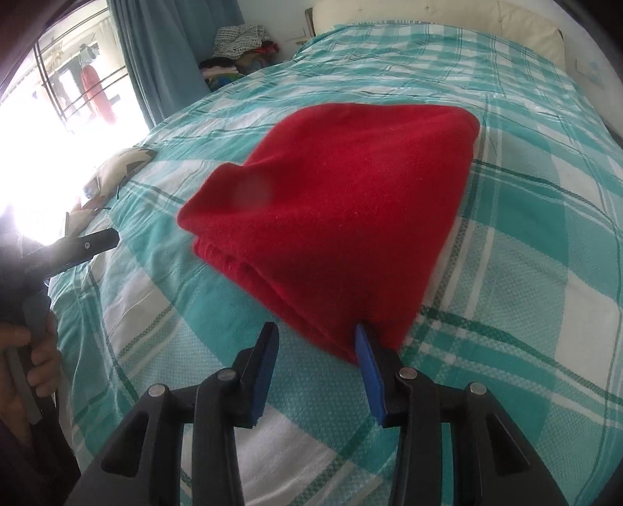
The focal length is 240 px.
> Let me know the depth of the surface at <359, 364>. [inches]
The camera is 3.7 inches from the surface at <359, 364>.
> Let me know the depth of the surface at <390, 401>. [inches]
The camera is 2.6 inches from the surface at <390, 401>.
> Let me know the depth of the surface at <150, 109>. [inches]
The camera is 44.2 inches from the surface at <150, 109>.
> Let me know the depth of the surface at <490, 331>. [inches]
The camera is 3.6 inches from the surface at <490, 331>.
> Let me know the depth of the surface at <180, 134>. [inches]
The camera is 18.3 inches from the surface at <180, 134>.
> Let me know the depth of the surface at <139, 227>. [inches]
The camera is 9.2 inches from the surface at <139, 227>.
